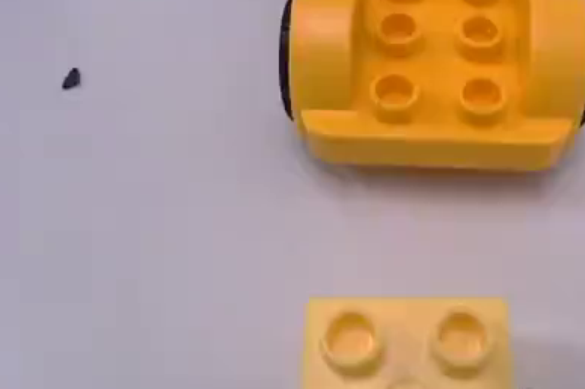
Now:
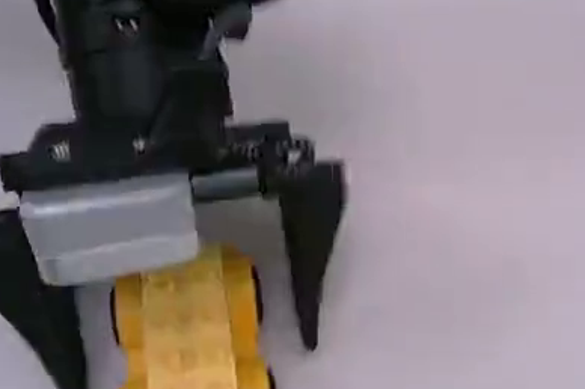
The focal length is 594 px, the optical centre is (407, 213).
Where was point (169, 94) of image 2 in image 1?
moved
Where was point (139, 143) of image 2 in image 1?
moved
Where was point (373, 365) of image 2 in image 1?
out of view
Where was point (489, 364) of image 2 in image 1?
out of view
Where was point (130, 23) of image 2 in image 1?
moved
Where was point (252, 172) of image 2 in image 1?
moved
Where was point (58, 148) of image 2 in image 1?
moved
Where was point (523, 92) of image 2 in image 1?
out of view
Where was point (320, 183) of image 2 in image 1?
out of view
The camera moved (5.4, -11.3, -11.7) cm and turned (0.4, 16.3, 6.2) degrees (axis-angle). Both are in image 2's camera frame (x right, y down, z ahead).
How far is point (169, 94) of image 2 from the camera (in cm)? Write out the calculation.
Same point in image 1: it moved, so can't triangulate
Depth: about 19.3 cm
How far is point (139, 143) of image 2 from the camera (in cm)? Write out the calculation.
Same point in image 1: it moved, so can't triangulate
Depth: about 17.3 cm
